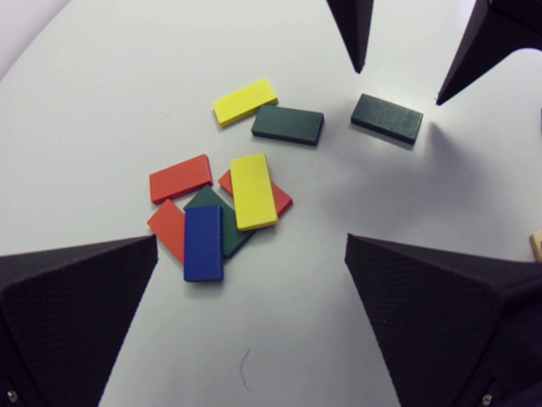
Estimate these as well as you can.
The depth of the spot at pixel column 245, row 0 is 0.26 m.
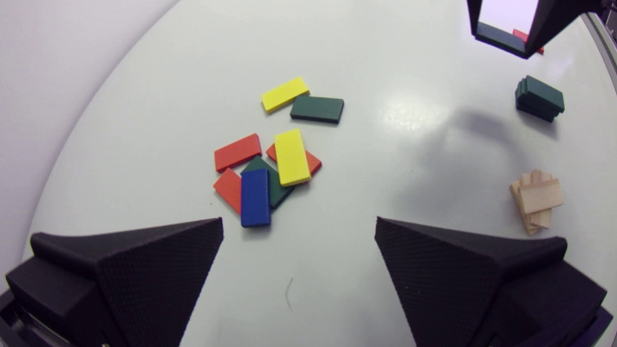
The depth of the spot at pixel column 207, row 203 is 0.20 m.
